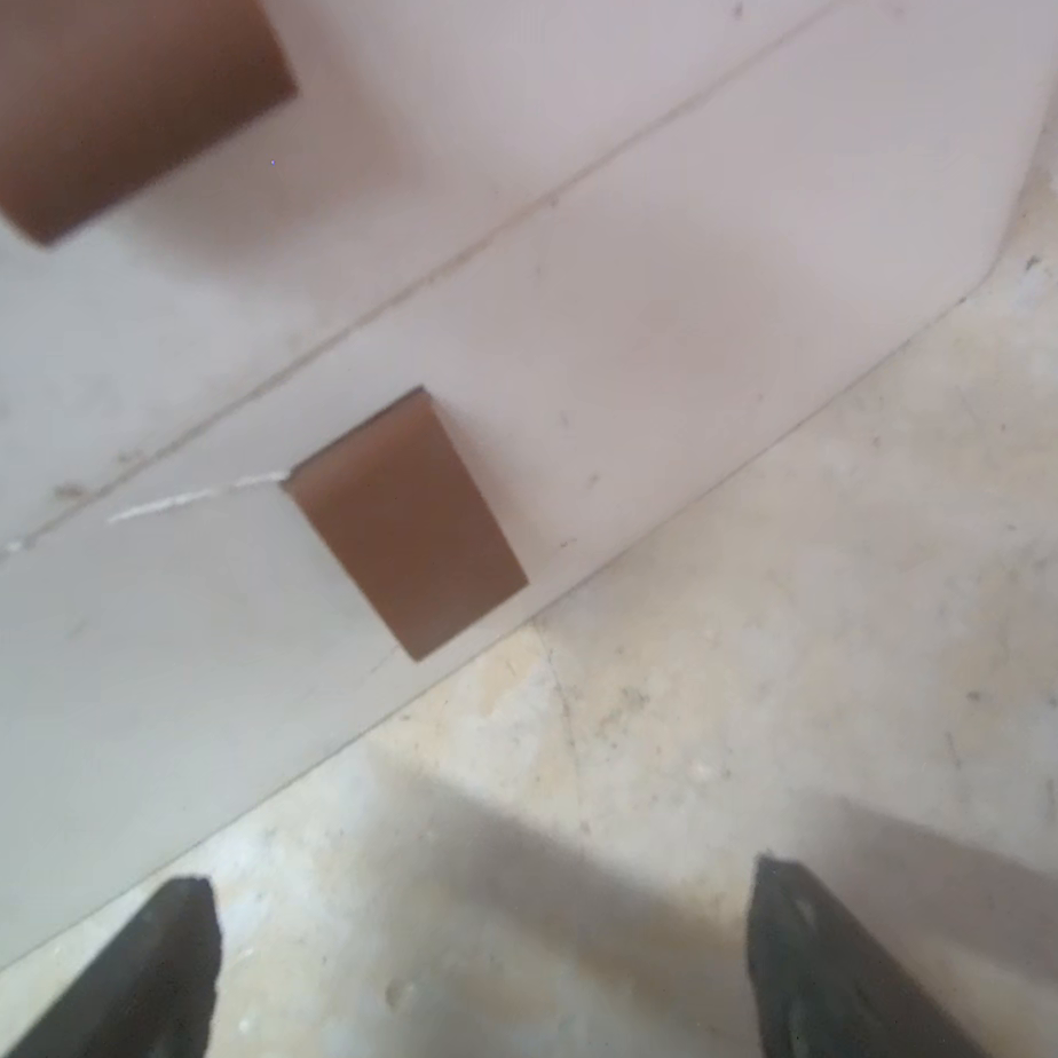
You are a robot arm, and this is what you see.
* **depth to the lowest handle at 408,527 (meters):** 0.098
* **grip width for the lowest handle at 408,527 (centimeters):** 2.0
